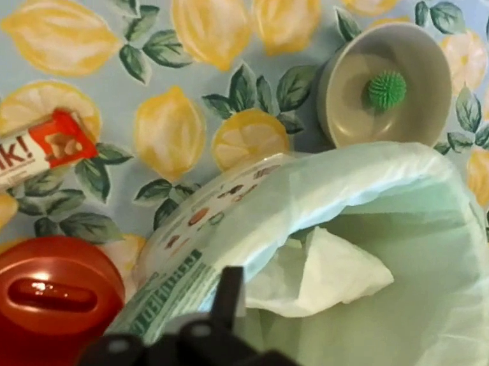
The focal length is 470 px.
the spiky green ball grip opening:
1.7 inches
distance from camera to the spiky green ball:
18.9 inches
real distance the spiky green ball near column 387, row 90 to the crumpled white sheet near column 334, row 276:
8.9 inches
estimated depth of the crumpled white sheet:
14.2 inches
